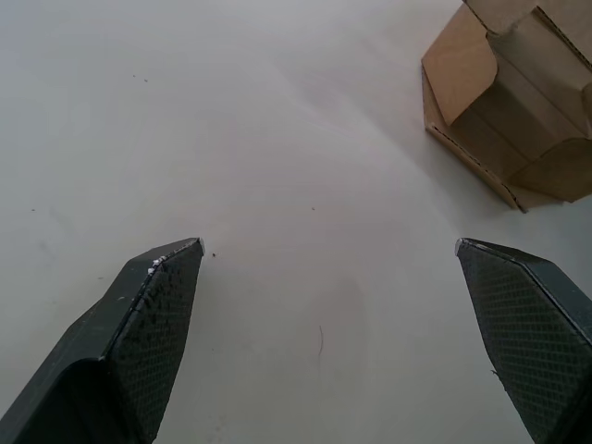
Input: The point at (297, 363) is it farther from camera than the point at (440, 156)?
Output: no
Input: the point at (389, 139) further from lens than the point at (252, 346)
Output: yes
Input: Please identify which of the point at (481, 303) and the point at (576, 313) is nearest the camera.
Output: the point at (576, 313)
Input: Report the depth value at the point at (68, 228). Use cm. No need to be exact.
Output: 10 cm
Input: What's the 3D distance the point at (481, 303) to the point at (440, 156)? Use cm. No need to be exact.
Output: 10 cm
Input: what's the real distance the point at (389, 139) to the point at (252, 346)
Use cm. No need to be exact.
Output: 11 cm
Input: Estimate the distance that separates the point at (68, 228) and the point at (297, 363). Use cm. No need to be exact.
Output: 7 cm
